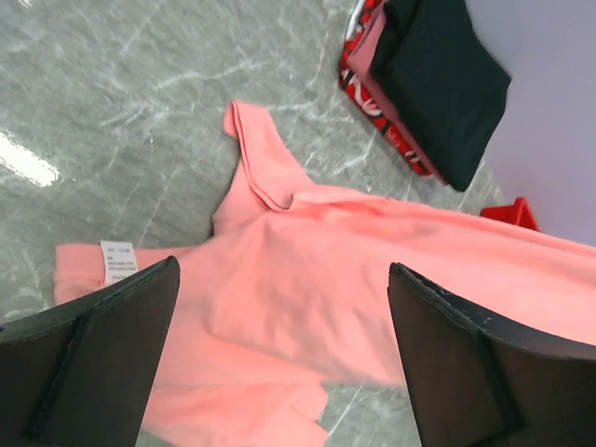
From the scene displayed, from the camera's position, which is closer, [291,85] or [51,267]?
[51,267]

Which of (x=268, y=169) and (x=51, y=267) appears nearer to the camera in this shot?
(x=51, y=267)

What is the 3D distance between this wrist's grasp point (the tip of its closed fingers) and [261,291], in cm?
17.1

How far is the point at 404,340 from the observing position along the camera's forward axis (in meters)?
0.12

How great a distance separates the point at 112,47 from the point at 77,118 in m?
0.07

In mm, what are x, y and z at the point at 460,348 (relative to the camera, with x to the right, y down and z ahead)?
(38, 28, 83)

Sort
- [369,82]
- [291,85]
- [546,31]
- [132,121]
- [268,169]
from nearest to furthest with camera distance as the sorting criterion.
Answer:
[132,121]
[268,169]
[291,85]
[369,82]
[546,31]

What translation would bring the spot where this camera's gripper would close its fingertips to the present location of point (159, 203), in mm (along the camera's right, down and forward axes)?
(-109, -37, 156)

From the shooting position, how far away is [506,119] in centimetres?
65.0

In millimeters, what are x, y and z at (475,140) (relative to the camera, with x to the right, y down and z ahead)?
(249, -119, 505)

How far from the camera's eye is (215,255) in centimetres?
30.6

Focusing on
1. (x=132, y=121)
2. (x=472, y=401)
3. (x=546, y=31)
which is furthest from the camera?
(x=546, y=31)

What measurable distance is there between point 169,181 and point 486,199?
67.2cm

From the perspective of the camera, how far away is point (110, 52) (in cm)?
28.0

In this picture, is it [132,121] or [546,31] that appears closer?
[132,121]

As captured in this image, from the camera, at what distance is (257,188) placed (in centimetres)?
35.7

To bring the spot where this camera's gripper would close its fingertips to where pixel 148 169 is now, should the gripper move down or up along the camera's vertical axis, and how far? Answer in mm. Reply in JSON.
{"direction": "up", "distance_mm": 65}

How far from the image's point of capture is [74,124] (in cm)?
26.4

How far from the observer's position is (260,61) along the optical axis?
0.37m

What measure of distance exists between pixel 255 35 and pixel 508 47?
410mm

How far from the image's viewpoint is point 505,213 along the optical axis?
690 millimetres

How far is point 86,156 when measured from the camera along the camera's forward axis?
0.27 m

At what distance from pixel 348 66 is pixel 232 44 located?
14.8cm

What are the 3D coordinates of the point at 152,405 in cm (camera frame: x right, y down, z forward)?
(-12.0, 14.9, 29.9)

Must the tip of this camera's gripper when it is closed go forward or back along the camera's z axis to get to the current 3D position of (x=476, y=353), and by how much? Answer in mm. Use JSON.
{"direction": "back", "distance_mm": 74}

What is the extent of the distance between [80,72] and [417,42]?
344 millimetres

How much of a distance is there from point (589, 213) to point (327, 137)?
0.66 metres
